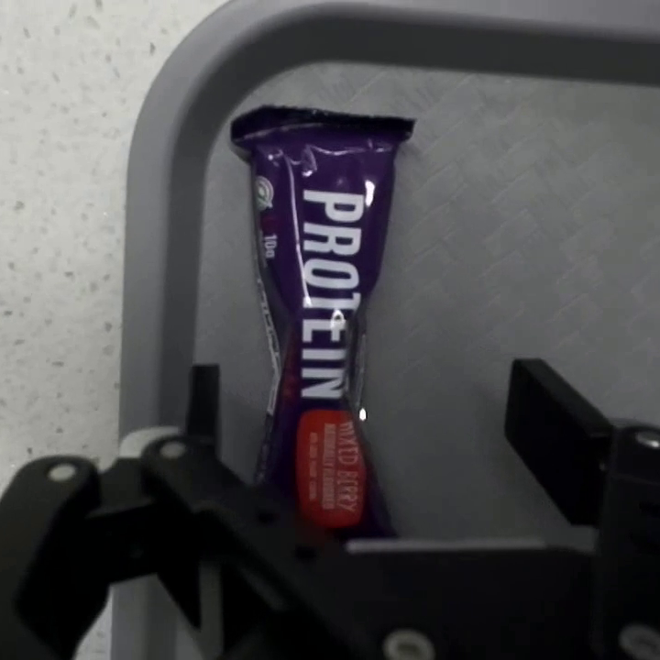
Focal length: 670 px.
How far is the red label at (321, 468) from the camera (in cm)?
18.4
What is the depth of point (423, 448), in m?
0.216
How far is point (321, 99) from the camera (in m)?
0.192
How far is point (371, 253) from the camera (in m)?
0.185
